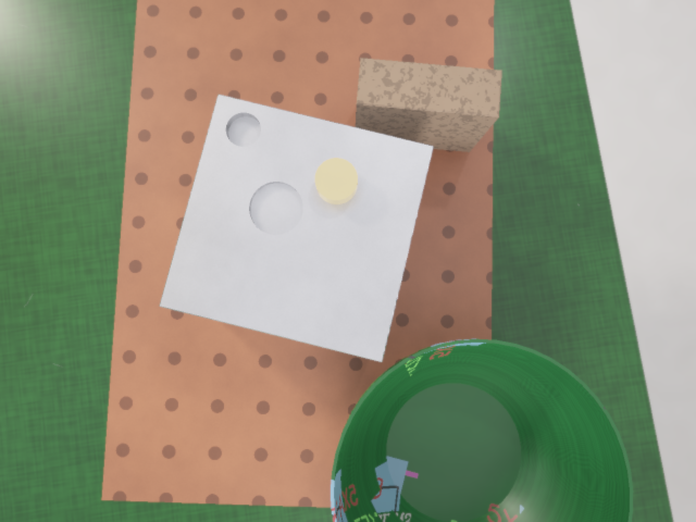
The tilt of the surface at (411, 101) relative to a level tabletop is 1 deg.
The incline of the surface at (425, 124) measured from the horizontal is 90 deg.
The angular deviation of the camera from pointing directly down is 5 deg.
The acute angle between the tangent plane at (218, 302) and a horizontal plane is 0 deg.
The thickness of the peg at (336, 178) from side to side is 0.02 m.
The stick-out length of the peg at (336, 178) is 0.01 m.
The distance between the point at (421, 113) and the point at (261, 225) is 0.12 m.
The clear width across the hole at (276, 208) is 0.03 m.
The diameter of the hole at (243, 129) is 0.02 m.
